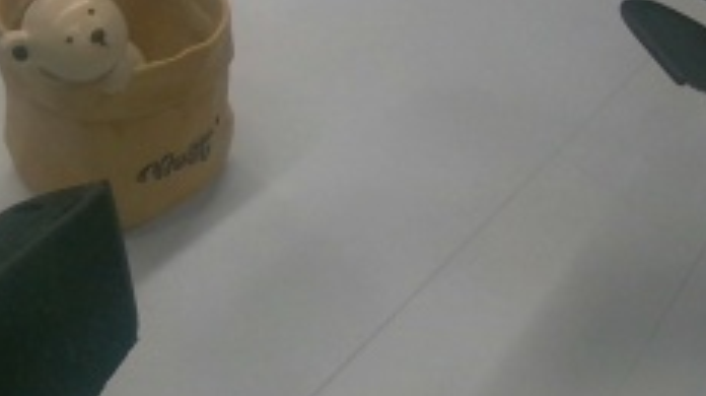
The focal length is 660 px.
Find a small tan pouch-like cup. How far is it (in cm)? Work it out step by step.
Pixel: (141, 135)
Opposite edges: (7, 104), (226, 68)
Apparent size = sqrt((226 - 7)^2 + (104 - 68)^2) = 222 px
Physical size ≈ 7.4 cm
Distance from the camera = focal length * physical size / apparent size = 660 * 7.4 / 222 = 22.0 cm
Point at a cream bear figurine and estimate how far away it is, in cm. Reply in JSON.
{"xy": [74, 44], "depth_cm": 18.5}
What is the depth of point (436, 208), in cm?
31.3
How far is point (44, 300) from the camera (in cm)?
6.9
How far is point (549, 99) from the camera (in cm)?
38.2
